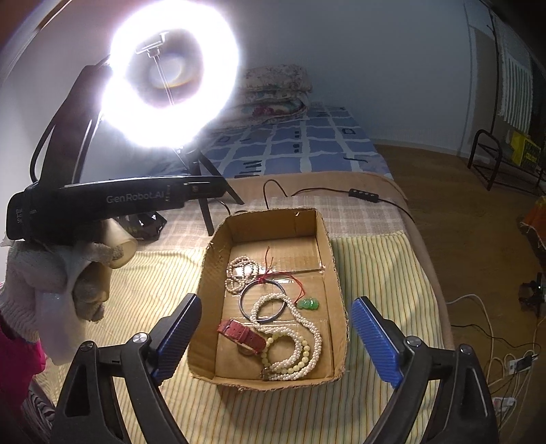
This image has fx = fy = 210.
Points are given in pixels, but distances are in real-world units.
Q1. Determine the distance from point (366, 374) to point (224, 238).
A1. 30.5 cm

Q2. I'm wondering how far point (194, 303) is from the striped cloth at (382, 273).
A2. 28.8 cm

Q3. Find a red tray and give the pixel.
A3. no red tray visible

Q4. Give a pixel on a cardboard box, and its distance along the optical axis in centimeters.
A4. (332, 274), 26.3 cm

